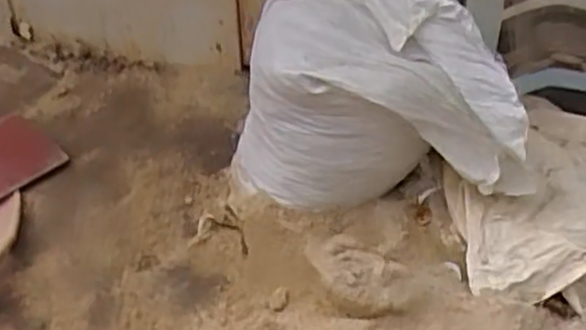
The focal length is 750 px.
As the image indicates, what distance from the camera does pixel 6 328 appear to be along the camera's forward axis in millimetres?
1254

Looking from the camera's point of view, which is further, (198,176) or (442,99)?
(198,176)

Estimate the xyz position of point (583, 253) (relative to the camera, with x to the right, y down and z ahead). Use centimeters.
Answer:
(44.5, 13.5, 111.4)

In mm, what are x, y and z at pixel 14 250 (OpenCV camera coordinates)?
(-468, 141, 1351)

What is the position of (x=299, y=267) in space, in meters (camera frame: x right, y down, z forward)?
(0.013, 0.161, 1.214)

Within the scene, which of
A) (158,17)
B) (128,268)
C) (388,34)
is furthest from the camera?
(158,17)

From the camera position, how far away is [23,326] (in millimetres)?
1258

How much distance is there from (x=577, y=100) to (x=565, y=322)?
458 millimetres

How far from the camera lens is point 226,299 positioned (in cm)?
128.5

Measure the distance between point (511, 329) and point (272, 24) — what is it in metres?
0.582

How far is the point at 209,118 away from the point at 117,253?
13.01 inches

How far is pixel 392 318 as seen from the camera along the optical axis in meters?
1.167

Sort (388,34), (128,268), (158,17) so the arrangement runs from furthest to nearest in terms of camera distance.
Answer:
(158,17) > (128,268) > (388,34)

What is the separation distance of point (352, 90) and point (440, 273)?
1.082 ft

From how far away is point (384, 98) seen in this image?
41.77 inches

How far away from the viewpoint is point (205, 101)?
153.2 cm

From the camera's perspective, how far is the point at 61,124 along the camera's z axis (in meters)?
1.544

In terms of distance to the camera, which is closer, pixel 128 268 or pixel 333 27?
pixel 333 27

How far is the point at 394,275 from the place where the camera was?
1.136 metres

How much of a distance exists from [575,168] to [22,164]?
1012 mm

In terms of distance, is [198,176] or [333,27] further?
[198,176]

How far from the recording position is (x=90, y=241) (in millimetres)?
1361

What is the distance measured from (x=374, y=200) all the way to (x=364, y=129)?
0.629 ft
